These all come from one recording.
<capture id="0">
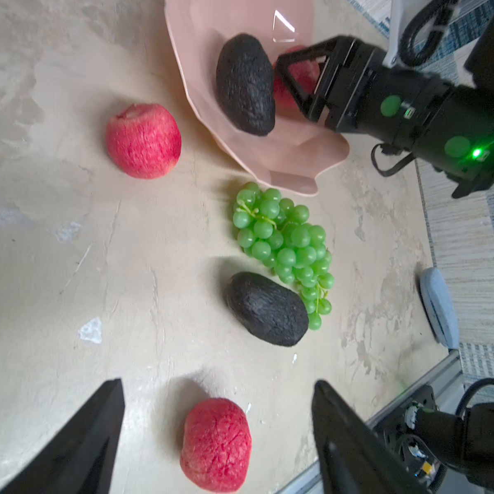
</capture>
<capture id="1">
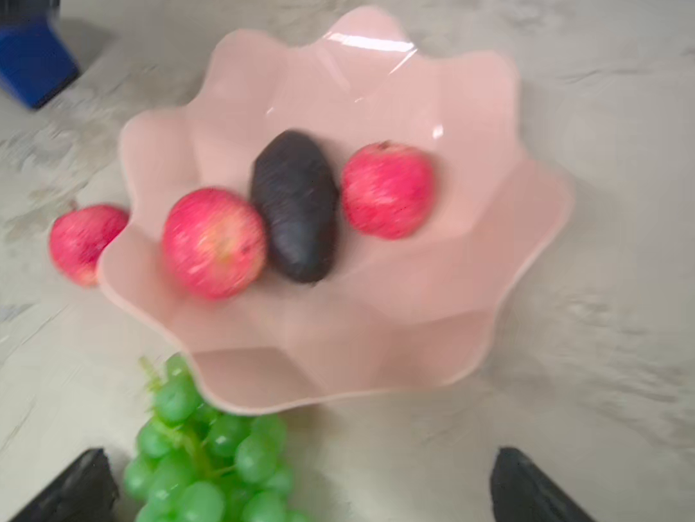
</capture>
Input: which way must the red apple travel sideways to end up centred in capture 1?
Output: right
